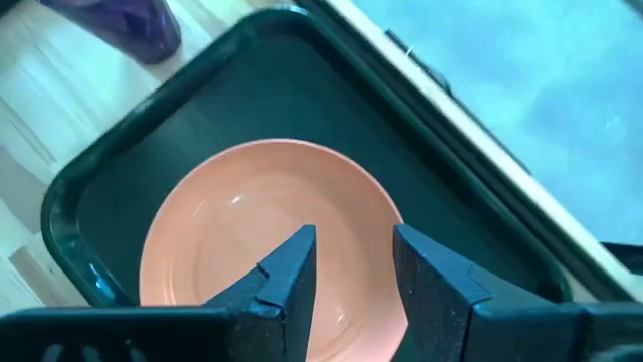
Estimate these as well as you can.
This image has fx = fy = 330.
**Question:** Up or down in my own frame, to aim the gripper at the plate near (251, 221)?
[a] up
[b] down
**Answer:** [b] down

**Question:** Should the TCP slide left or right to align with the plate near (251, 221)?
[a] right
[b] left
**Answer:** [b] left

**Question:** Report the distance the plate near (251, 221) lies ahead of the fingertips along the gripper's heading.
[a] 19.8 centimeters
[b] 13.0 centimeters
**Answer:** [a] 19.8 centimeters

